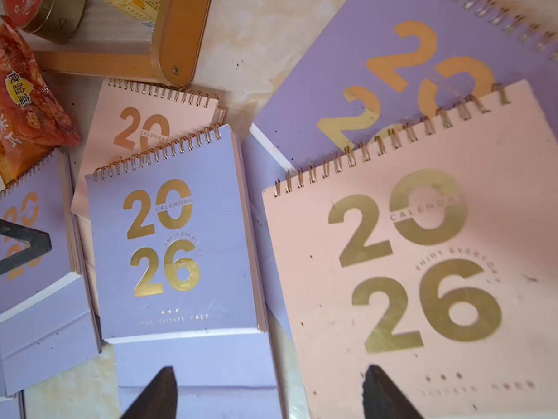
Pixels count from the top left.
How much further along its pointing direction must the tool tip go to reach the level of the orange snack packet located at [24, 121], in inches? Looks like 10.3in.
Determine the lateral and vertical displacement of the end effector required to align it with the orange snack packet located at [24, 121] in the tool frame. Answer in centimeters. Shift 25.9cm to the left and 2.4cm up.
